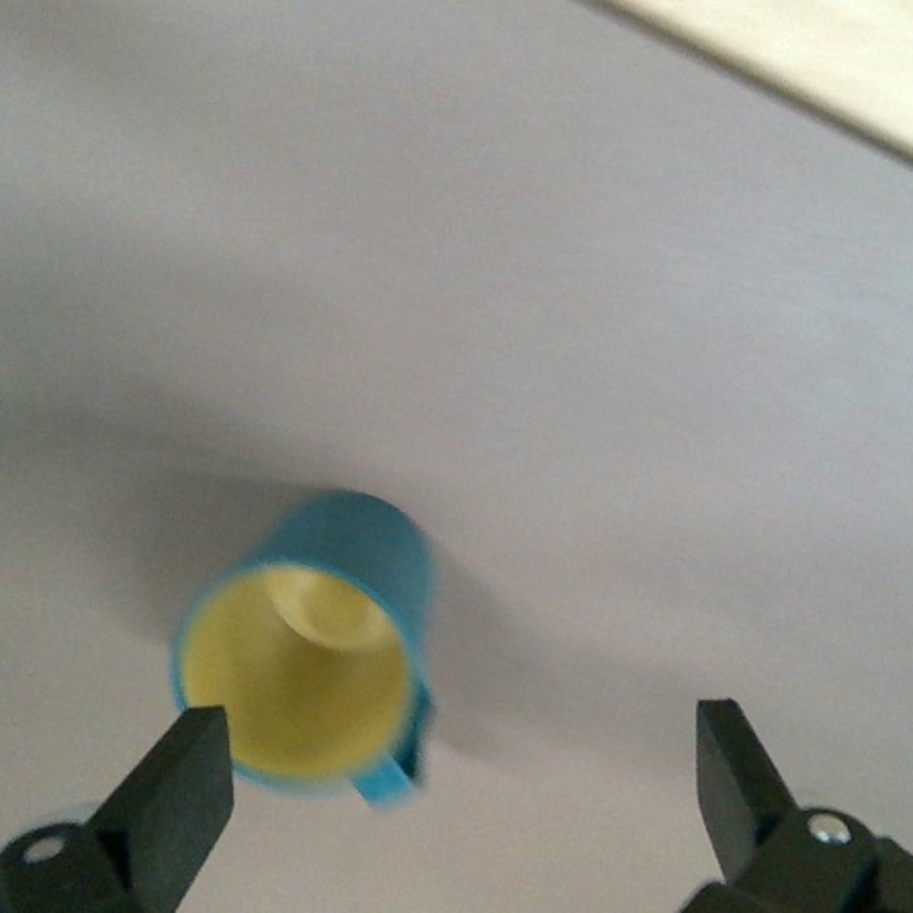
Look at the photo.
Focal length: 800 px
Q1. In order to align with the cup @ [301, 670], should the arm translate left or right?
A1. From the hand's current position, the cup @ [301, 670] is to the left.

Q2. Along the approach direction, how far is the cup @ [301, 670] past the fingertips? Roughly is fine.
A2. The forward distance from the fingertips along the tool axis to the cup @ [301, 670] is 16 cm.

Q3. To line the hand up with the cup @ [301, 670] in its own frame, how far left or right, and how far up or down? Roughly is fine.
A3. Aligning the claw with the cup @ [301, 670] in gripper coordinates takes 8 cm to the left and 6 cm down.

